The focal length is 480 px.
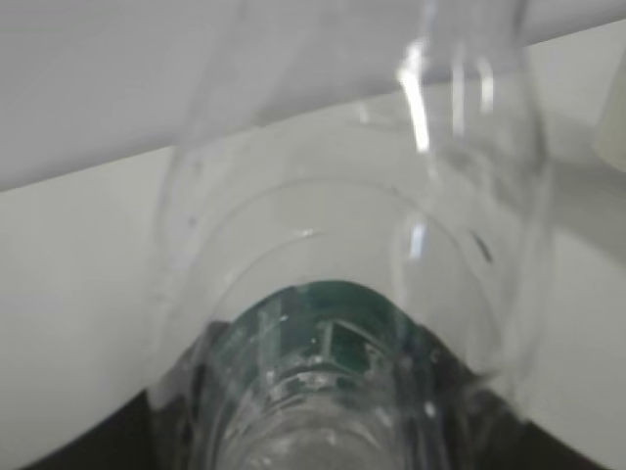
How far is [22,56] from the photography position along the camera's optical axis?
230mm

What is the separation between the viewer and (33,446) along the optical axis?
17.0 cm

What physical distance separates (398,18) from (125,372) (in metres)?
0.35

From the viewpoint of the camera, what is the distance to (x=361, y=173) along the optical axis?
31.6cm

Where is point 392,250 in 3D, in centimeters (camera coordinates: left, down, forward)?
(-4.2, 1.7, 25.6)

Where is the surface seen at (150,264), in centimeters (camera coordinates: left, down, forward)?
(8.0, 2.3, 23.6)

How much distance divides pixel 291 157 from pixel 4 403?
8.24 inches

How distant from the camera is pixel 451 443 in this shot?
84mm

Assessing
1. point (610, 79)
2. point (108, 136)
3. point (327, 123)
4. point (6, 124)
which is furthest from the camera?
point (610, 79)

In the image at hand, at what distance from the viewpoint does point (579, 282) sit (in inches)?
9.87

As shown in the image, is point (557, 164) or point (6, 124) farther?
point (557, 164)

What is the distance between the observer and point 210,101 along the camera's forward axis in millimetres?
344

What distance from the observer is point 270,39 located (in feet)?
1.16

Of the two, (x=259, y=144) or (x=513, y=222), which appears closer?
(x=513, y=222)

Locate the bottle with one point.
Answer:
[352, 295]

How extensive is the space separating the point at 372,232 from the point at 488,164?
12.3 centimetres

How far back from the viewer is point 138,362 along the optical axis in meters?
0.20

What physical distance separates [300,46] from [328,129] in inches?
2.73
